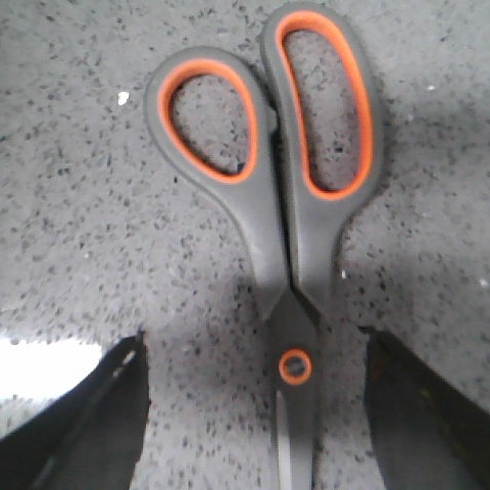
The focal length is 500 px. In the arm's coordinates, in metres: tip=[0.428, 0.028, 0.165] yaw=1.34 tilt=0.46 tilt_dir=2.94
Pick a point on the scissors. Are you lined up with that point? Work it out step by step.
Scissors: pixel (291, 224)
Spot straight below the gripper: (261, 342)
Gap right in the image ≈ 0.011 m
Gap up in the image ≈ 0.040 m
Image right, in the arm's axes = (cos(yaw), sin(yaw)) = (cos(1.34), sin(1.34)) = (0.229, 0.973)
Image up, in the arm's axes = (-sin(yaw), cos(yaw)) = (-0.973, 0.229)
Move = gap right * image right + gap up * image up = 0.011 * (0.229, 0.973) + 0.040 * (-0.973, 0.229) = (-0.036, 0.020) m
Target = tip + move = (0.428, 0.028) + (-0.036, 0.020) = (0.392, 0.048) m
Length of the move = sqrt((-0.036)^2 + 0.020^2) = 0.041 m
Lined up (within 0.02 m)? 0.041 >= 0.02, so no
